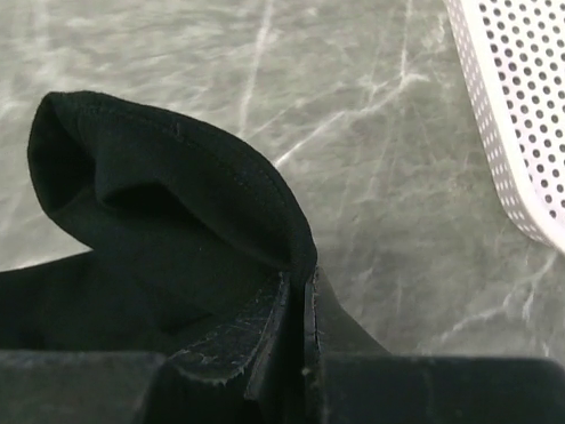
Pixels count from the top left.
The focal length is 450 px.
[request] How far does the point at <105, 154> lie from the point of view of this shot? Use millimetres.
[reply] 150
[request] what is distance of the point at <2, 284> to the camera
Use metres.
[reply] 0.337
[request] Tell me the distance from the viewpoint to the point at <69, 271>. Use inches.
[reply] 13.3
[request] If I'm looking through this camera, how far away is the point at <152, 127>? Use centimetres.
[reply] 14.8
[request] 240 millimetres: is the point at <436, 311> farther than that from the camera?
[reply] yep
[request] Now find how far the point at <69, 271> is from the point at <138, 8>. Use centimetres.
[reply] 21.9
